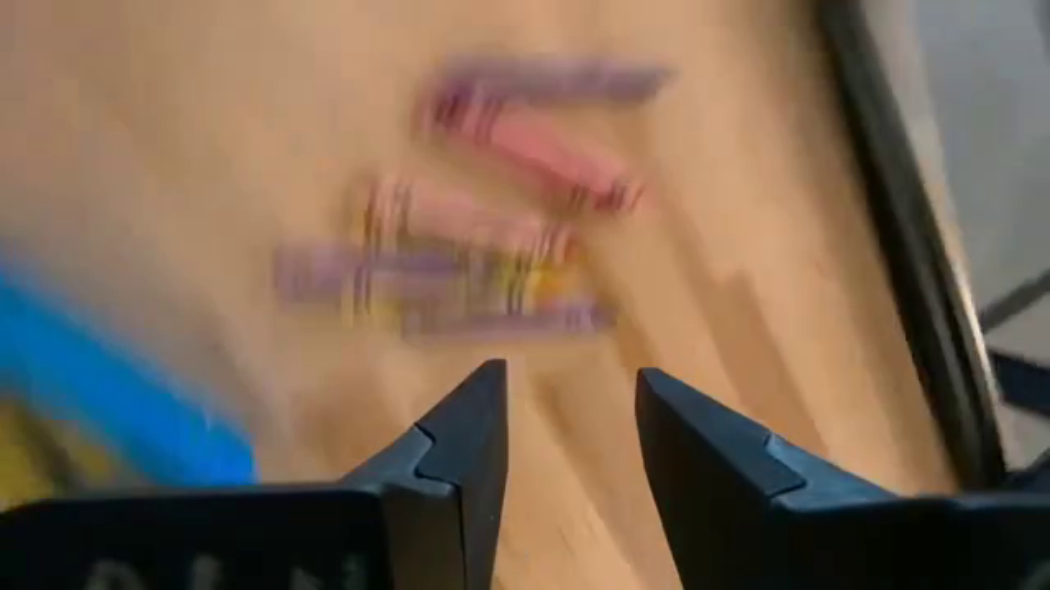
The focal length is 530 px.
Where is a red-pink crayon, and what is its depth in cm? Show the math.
Position in the image: (497, 123)
Edges: (437, 97), (634, 205)
Size in the image = √((634 − 437)² + (205 − 97)²) = 225 px
Actual size ≈ 9.1 cm
Distance from the camera = focal length × actual size ÷ size in the image = 530 × 9.1 ÷ 225 = 21.4 cm
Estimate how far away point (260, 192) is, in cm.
19.8
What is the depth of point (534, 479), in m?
0.244
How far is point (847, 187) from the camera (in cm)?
24.8
